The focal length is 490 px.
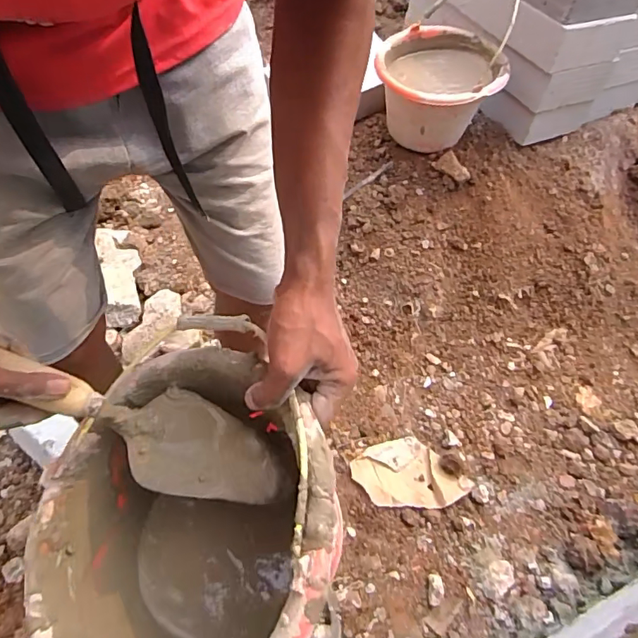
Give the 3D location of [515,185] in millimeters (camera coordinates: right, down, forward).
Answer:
(482, -336, 1225)

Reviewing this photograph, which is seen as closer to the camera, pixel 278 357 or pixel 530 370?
pixel 278 357

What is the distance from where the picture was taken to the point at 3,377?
1.268 ft

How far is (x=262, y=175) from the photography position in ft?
1.861

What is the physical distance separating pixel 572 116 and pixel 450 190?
381mm

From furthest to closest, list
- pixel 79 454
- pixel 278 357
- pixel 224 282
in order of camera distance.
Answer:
1. pixel 224 282
2. pixel 79 454
3. pixel 278 357

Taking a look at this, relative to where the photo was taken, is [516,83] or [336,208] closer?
[336,208]

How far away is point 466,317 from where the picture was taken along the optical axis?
1181 mm

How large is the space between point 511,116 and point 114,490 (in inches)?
47.24

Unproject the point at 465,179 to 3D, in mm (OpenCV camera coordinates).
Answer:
(343, -335, 1161)

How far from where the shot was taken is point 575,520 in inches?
39.29

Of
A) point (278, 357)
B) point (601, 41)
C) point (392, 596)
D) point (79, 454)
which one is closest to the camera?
point (278, 357)

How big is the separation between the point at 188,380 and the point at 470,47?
107.3 centimetres

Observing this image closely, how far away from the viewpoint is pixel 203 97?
50.1cm

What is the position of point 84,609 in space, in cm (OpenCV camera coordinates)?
(-20.9, 25.4, 45.2)

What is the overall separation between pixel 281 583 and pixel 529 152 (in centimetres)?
115.6

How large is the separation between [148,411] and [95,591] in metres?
0.167

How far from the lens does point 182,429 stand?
0.470 meters

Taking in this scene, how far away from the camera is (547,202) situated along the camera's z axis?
4.106ft

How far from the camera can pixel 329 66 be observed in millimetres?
358

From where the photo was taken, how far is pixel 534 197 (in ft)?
4.095

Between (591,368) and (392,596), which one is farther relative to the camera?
(591,368)

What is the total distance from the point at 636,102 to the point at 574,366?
0.750 m
